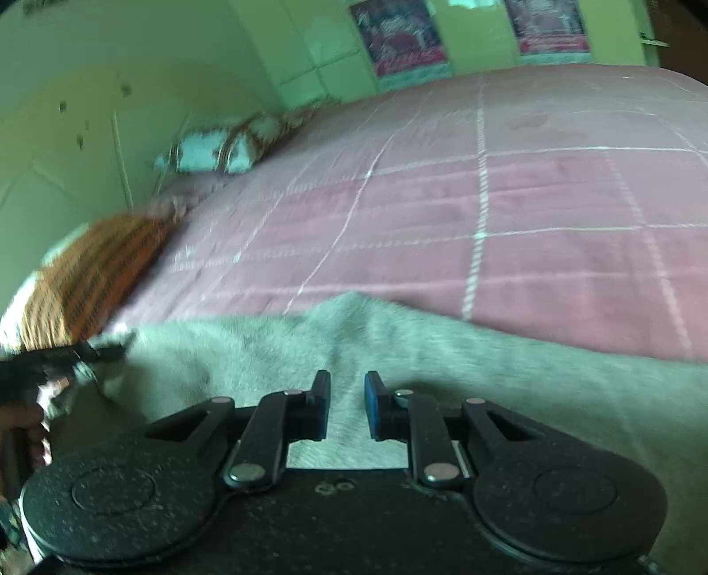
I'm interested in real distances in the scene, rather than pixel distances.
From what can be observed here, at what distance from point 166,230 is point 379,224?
53.0 cm

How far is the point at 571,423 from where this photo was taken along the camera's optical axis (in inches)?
5.01

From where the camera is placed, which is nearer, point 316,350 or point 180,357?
point 316,350

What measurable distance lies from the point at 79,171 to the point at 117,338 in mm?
909

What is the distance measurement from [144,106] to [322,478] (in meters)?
1.437

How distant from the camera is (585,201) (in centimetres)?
24.1

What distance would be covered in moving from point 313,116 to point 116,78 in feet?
2.737

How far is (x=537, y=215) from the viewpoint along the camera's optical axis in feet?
0.846

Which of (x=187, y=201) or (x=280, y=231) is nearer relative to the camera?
(x=280, y=231)

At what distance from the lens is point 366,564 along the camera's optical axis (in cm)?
3.7

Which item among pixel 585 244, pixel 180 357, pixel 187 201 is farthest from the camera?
pixel 187 201

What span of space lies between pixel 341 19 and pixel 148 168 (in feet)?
4.120

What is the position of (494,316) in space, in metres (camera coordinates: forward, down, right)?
(0.205, 0.009, 0.098)

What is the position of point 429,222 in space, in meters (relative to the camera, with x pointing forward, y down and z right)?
(0.315, -0.080, 0.082)

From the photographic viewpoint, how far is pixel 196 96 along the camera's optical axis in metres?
1.159

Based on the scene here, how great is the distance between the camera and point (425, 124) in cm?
54.2

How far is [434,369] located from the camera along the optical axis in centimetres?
18.4

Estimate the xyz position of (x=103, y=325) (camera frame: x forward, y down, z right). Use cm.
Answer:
(49.0, 4.2, -44.6)

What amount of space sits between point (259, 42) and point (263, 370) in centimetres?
205.9

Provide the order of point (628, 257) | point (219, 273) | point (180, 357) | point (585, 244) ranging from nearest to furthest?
1. point (628, 257)
2. point (585, 244)
3. point (180, 357)
4. point (219, 273)

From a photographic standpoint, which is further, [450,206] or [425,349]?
[450,206]

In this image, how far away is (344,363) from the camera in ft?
0.704

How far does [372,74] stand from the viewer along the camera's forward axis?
1.476m
